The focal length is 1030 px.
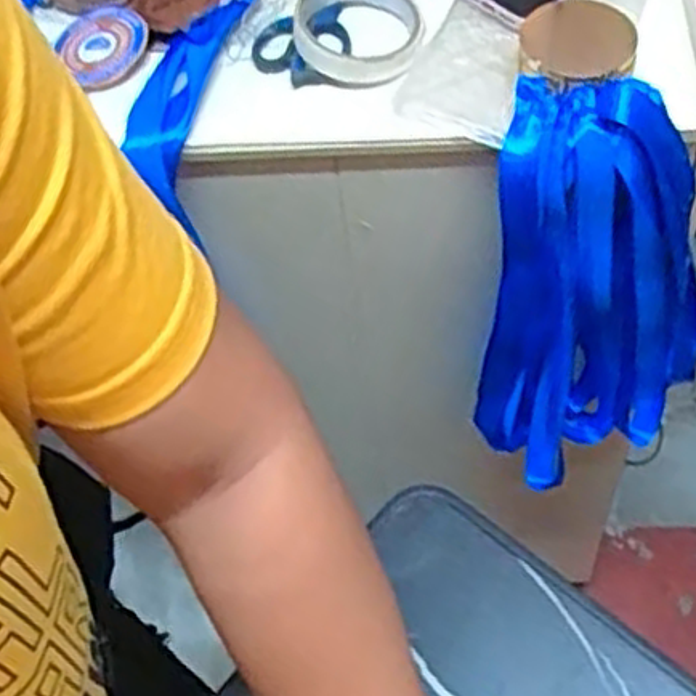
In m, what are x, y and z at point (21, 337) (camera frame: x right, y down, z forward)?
(-0.100, -0.003, 0.320)

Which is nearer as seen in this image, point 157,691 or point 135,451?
point 135,451

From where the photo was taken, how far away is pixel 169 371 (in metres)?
0.351

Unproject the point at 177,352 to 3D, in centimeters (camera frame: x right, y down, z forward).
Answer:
(-5.8, 0.1, 35.1)

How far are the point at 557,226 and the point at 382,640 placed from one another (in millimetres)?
349

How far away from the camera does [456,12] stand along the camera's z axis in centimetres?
71.6

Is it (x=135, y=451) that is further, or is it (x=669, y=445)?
(x=669, y=445)

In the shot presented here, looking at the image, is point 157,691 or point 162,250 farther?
point 157,691

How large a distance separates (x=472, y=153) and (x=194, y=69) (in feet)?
0.652

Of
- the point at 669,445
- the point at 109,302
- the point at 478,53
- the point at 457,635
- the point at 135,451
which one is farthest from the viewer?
the point at 669,445

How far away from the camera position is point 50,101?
294 millimetres

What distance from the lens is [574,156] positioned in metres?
0.643

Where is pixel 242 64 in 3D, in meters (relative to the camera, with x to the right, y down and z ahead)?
(-0.073, -0.196, 0.708)

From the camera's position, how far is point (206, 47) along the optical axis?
69.9 centimetres

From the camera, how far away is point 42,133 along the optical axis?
0.952 feet

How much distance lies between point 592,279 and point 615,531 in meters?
0.756

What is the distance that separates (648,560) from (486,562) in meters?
0.826

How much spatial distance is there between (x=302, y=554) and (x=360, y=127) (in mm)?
365

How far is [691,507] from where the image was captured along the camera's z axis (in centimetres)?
139.5

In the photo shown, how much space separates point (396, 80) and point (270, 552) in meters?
0.375

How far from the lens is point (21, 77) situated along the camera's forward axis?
0.922ft

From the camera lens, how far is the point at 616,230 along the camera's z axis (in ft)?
2.184

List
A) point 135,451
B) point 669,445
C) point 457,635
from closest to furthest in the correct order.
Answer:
point 135,451 < point 457,635 < point 669,445
